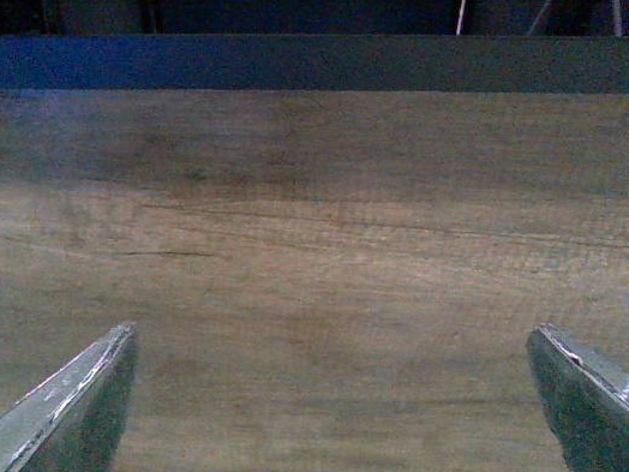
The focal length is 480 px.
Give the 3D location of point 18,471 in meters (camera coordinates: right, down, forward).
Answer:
(-0.039, 0.031, 0.061)

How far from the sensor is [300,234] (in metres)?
0.297

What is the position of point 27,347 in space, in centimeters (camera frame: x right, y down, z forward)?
(-21.1, 8.2, 33.8)

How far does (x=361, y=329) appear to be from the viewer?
1.091ft

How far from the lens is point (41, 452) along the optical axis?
66 millimetres

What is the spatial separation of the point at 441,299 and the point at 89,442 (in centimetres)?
26.9

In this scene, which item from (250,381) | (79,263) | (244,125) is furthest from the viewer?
(250,381)

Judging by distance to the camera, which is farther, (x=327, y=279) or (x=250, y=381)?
(x=250, y=381)

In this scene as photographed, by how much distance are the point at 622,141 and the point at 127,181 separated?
0.283 m

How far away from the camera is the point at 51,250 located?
0.991 feet

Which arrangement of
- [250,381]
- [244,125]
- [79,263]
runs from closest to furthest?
[244,125] → [79,263] → [250,381]

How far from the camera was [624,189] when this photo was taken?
283 millimetres

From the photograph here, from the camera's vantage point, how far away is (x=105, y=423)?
0.275 ft

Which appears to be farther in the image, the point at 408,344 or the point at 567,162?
the point at 408,344

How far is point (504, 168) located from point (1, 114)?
0.291 metres

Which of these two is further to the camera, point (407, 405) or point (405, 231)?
point (407, 405)

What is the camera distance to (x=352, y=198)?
0.286 meters

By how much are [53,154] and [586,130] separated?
0.304 metres

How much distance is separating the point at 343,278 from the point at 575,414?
0.738 ft

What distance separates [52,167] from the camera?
0.277m

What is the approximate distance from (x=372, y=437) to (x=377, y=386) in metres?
0.057

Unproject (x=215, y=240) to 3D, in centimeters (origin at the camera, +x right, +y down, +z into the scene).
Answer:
(-6.3, 0.3, 29.9)

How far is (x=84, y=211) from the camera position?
0.952ft
